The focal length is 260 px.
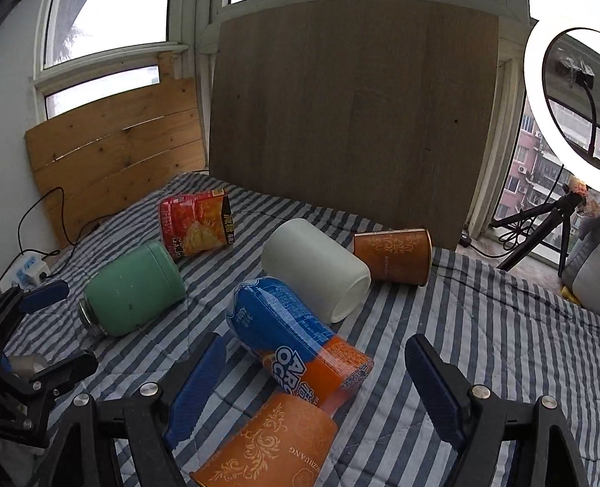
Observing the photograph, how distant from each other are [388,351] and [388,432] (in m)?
0.082

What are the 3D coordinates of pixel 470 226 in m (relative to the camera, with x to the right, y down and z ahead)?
(0.317, -0.037, 0.420)

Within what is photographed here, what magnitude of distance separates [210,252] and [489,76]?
1.559 feet

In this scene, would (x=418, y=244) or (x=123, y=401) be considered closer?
(x=123, y=401)

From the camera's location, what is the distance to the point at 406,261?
0.267 meters

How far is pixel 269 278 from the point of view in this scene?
230 mm

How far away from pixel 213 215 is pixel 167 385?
0.894ft

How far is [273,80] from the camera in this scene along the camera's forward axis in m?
0.426

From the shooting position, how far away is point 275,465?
0.102 meters

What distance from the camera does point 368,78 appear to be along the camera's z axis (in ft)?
1.121

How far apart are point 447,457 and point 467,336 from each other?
0.139 meters

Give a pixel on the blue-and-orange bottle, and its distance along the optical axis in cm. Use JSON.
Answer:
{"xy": [295, 344], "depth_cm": 17.4}

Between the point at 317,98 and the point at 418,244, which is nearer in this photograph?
the point at 418,244

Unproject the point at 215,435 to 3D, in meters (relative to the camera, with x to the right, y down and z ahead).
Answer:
(-0.070, 0.150, 0.161)

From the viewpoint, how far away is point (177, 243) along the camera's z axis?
30.9 cm

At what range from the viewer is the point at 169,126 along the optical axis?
1.840 feet

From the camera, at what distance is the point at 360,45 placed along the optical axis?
324mm

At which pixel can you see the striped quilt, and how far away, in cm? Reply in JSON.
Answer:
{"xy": [505, 332], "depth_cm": 22.9}

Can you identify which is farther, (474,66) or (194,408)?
(474,66)
